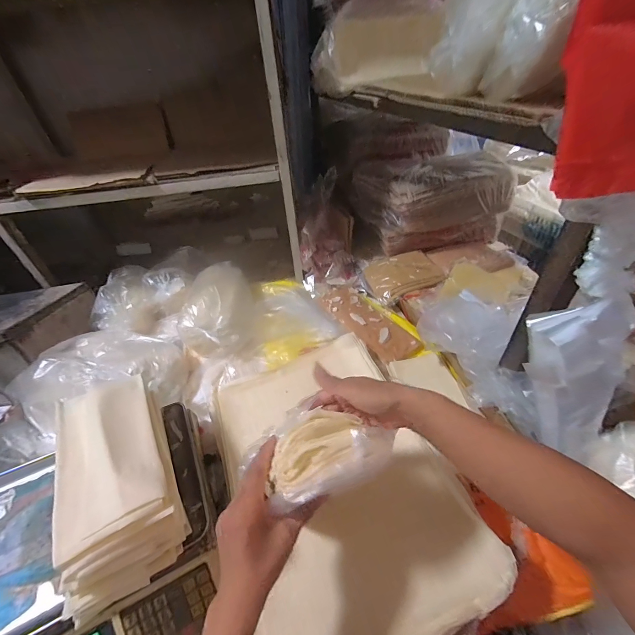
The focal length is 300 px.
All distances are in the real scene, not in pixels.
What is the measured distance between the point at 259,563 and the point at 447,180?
926mm

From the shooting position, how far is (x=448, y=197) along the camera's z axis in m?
0.848

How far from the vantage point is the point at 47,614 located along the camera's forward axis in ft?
1.163

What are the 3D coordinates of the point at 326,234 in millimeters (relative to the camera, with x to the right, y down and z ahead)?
(28, -260, 956)

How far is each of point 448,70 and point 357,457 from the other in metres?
0.445

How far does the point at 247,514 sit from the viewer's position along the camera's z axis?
0.290 m

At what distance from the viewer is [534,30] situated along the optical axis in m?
0.260

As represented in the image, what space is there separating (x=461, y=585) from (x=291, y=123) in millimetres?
1369

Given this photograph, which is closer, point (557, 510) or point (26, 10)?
point (557, 510)

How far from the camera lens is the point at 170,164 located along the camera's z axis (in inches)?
40.22

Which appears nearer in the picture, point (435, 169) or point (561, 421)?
point (561, 421)

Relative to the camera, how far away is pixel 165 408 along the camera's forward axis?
54.1 cm

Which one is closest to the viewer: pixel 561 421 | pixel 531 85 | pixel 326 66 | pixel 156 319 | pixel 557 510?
pixel 557 510

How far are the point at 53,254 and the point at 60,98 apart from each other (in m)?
0.511

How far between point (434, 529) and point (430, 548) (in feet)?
0.079

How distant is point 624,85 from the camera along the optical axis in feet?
0.694

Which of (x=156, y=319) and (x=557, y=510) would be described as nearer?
(x=557, y=510)

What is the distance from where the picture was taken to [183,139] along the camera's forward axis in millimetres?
1000

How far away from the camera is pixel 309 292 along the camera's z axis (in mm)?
882

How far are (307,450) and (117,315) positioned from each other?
0.755m

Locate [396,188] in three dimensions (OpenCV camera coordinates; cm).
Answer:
(22.0, -36.0, 84.6)

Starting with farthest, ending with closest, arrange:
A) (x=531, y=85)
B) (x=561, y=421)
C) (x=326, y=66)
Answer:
1. (x=326, y=66)
2. (x=561, y=421)
3. (x=531, y=85)

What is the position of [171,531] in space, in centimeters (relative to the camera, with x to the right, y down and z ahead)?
(-16.7, 24.4, 34.6)
